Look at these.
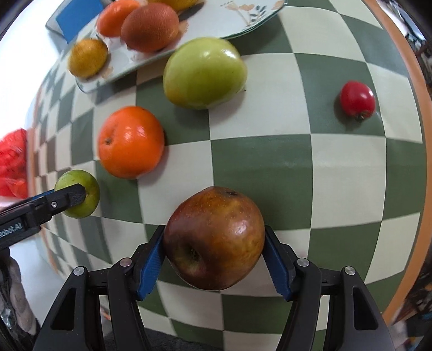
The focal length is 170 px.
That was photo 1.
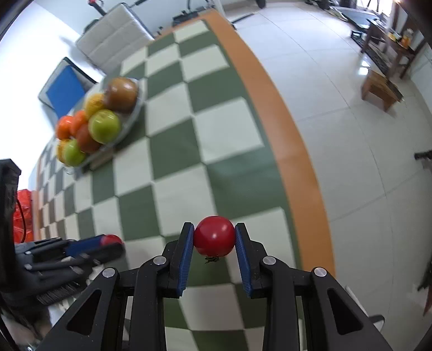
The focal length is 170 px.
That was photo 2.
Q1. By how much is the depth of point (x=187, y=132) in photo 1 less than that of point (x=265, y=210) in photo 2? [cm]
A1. 3.9 cm.

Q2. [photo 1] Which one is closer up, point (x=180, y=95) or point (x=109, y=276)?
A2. Point (x=109, y=276).

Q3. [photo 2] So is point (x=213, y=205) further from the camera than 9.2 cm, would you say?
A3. Yep.

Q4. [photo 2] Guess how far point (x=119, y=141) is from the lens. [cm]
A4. Approx. 26.3 cm.

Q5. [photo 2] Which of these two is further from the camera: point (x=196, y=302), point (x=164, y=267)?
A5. Point (x=196, y=302).

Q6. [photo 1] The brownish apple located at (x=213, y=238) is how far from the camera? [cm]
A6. Approx. 7.4 cm.

